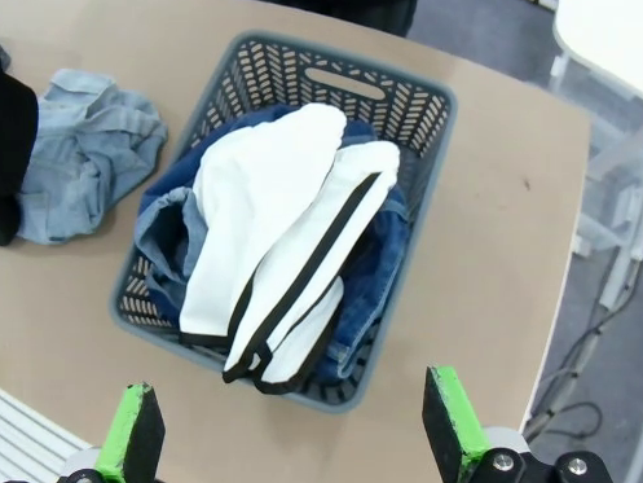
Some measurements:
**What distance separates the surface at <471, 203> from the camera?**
51.2 centimeters

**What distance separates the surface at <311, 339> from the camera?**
35.7 centimeters

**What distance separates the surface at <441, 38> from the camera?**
160.3 centimeters

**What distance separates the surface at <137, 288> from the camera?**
39.6 centimeters

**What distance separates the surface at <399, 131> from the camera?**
50.2 centimeters

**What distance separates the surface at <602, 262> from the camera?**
140.1 centimeters

